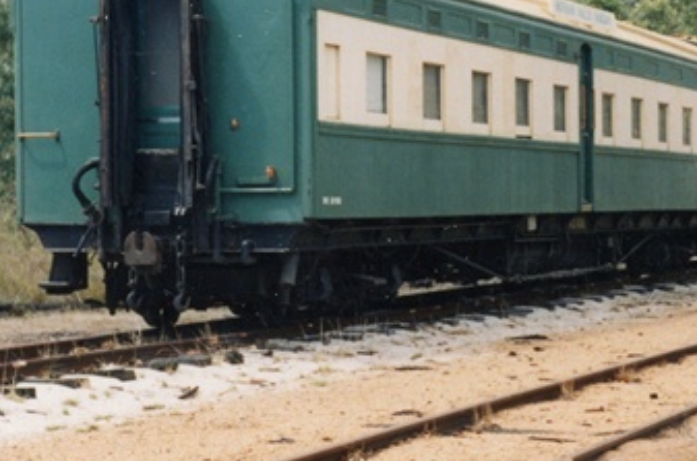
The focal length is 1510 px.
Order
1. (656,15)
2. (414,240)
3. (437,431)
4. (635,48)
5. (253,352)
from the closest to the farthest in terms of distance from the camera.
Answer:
(437,431)
(253,352)
(414,240)
(635,48)
(656,15)

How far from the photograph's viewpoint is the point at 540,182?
54.3 ft

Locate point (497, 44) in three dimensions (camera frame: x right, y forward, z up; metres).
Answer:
(1.53, 15.54, 1.91)

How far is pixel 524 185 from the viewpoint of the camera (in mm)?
16179

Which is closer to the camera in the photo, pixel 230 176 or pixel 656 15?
pixel 230 176

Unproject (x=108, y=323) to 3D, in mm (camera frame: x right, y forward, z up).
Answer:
(-2337, 14901, -911)

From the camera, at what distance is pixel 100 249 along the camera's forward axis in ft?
41.8

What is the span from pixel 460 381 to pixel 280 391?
1.35 metres

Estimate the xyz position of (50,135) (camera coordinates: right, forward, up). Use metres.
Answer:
(-2.60, 13.43, 0.83)

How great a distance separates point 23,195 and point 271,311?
2423 millimetres

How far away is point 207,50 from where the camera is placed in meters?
12.8

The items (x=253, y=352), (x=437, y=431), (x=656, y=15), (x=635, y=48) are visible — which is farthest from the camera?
(x=656, y=15)

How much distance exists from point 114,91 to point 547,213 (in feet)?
19.7

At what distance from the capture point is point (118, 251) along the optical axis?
41.5ft

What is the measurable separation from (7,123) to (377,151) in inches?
411

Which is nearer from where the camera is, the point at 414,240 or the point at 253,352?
the point at 253,352

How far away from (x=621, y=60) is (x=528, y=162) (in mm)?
3333

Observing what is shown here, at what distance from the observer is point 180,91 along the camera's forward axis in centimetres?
1259

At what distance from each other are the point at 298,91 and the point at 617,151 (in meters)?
7.34

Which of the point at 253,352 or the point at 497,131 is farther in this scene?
the point at 497,131

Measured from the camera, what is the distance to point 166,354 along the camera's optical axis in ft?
39.6

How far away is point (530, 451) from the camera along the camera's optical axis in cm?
779

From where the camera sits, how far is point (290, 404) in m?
9.62
